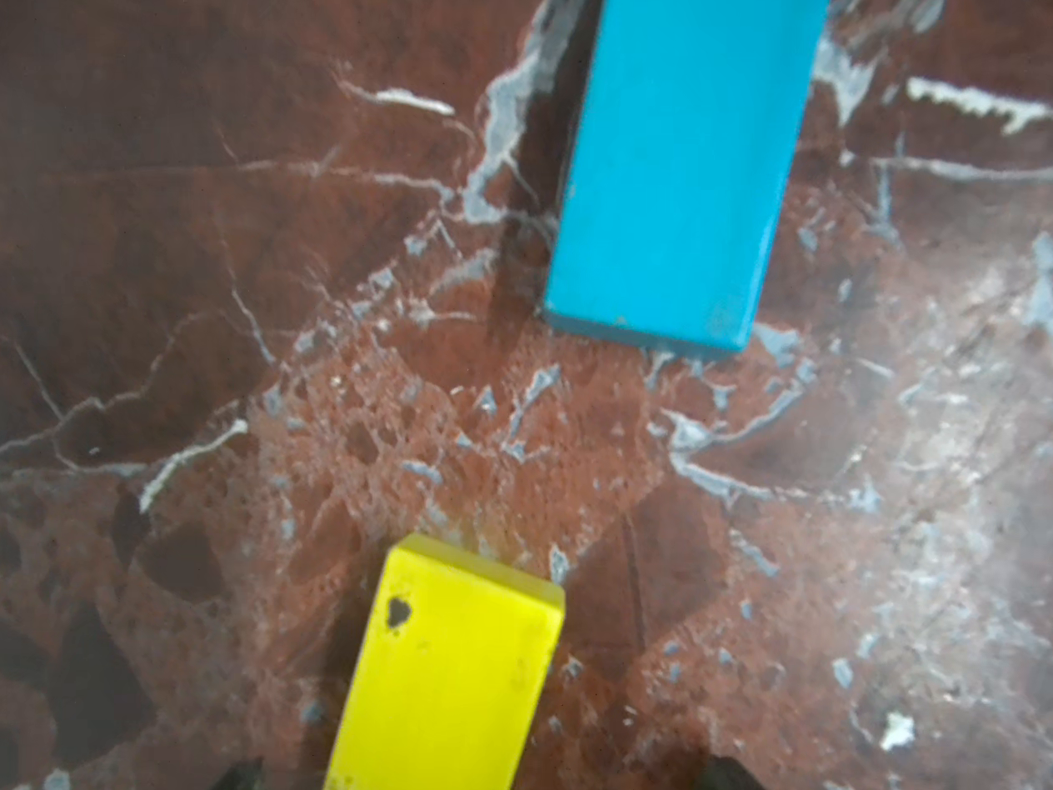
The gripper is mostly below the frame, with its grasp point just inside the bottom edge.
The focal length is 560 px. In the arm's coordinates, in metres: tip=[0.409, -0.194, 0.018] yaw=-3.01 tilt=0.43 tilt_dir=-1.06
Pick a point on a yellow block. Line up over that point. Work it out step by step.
Yellow block: pixel (422, 752)
Spot straight below the gripper: (484, 786)
Error right in the picture ≈ -0.009 m
Error up in the picture ≈ 0.008 m
Picture right, in the arm's axes = (cos(yaw), sin(yaw)) = (cos(-3.01), sin(-3.01)) = (-0.991, -0.131)
Picture up, in the arm's axes = (-sin(yaw), cos(yaw)) = (0.131, -0.991)
Move = error right × picture right + error up × picture up = -0.009 × (-0.991, -0.131) + 0.008 × (0.131, -0.991) = (0.010, -0.007) m
Goal = tip + move = (0.409, -0.194) + (0.010, -0.007) = (0.419, -0.201) m
Distance to move = √(0.010² + (-0.007)²) = 0.012 m
Lined up to begin with (within 0.02 m)? 0.012 < 0.02, so yes
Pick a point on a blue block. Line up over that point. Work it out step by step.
Blue block: pixel (684, 147)
Spot straight below the gripper: (484, 786)
Error right in the picture ≈ 0.029 m
Error up in the picture ≈ 0.093 m
Picture right, in the arm's axes = (cos(yaw), sin(yaw)) = (cos(-3.01), sin(-3.01)) = (-0.991, -0.131)
Picture up, in the arm's axes = (-sin(yaw), cos(yaw)) = (0.131, -0.991)
Move = error right × picture right + error up × picture up = 0.029 × (-0.991, -0.131) + 0.093 × (0.131, -0.991) = (-0.017, -0.096) m
Goal = tip + move = (0.409, -0.194) + (-0.017, -0.096) = (0.392, -0.290) m
Distance to move = √((-0.017)² + (-0.096)²) = 0.097 m
Lined up to begin with (within 0.02 m)? 0.097 ≥ 0.02, so no
